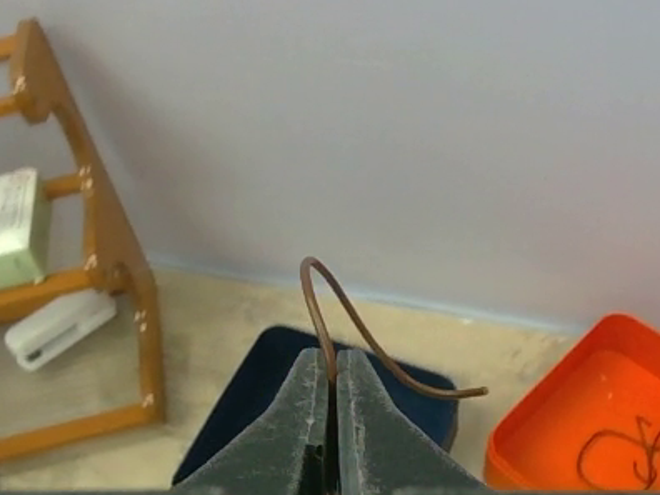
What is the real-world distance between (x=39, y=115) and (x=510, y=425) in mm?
427

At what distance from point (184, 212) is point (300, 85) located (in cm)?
21.8

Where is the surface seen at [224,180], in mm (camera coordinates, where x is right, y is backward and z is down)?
(-95, -659, -59)

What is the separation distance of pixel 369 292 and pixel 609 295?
0.227 m

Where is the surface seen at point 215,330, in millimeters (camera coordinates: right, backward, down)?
(-113, -718, 83)

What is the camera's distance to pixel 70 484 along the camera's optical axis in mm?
623

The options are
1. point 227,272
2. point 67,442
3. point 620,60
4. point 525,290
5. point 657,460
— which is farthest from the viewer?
point 227,272

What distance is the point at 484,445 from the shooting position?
1.986ft

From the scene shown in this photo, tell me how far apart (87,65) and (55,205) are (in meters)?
0.124

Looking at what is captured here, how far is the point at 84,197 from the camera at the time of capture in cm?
59.6

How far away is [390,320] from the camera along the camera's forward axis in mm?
704

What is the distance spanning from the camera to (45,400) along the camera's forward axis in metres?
0.682

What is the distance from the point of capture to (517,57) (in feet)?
1.577

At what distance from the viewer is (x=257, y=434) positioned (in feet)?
0.318

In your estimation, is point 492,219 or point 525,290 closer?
point 492,219

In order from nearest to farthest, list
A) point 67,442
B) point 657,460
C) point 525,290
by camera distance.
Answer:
point 657,460 → point 67,442 → point 525,290

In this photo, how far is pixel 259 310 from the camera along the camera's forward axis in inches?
28.74

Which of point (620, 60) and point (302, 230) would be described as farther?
point (302, 230)

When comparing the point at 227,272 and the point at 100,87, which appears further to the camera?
the point at 227,272

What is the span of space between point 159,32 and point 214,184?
0.513 feet

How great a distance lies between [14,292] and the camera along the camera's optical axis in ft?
1.826

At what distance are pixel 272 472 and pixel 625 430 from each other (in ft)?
1.934

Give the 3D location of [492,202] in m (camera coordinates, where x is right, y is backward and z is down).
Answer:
(0.131, -0.587, -0.036)
